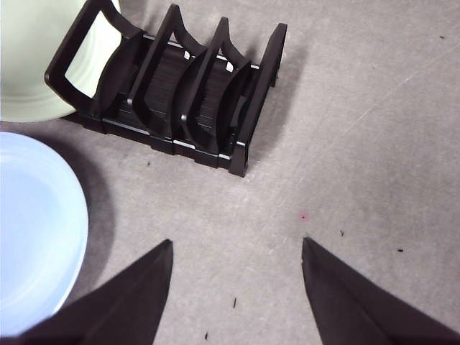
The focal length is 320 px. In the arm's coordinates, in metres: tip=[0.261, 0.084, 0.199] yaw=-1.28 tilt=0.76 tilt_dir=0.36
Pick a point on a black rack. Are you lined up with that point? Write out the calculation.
Black rack: at (214, 103)
Going straight down, the gripper lands at: (247, 280)
Error right in the picture ~ -0.032 m
Error up in the picture ~ 0.170 m
Picture right, in the arm's axes = (cos(yaw), sin(yaw)) = (cos(-1.28), sin(-1.28)) = (0.287, -0.958)
Picture up, in the arm's axes = (-sin(yaw), cos(yaw)) = (0.958, 0.287)
Move = error right * picture right + error up * picture up = -0.032 * (0.287, -0.958) + 0.170 * (0.958, 0.287) = (0.154, 0.079) m
Goal = tip + move = (0.261, 0.084) + (0.154, 0.079) = (0.415, 0.163) m
Distance to move = sqrt(0.154**2 + 0.079**2) = 0.173 m
Lined up (within 0.02 m)? 0.173 >= 0.02, so no
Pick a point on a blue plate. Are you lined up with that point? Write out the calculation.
Blue plate: at (44, 215)
Going straight down, the gripper lands at: (247, 280)
Error right in the picture ~ -0.186 m
Error up in the picture ~ 0.056 m
Picture right, in the arm's axes = (cos(yaw), sin(yaw)) = (cos(-1.28), sin(-1.28)) = (0.287, -0.958)
Picture up, in the arm's axes = (-sin(yaw), cos(yaw)) = (0.958, 0.287)
Move = error right * picture right + error up * picture up = -0.186 * (0.287, -0.958) + 0.056 * (0.958, 0.287) = (0.000, 0.194) m
Goal = tip + move = (0.261, 0.084) + (0.000, 0.194) = (0.261, 0.278) m
Distance to move = sqrt(0.000**2 + 0.194**2) = 0.194 m
Lined up (within 0.02 m)? 0.194 >= 0.02, so no
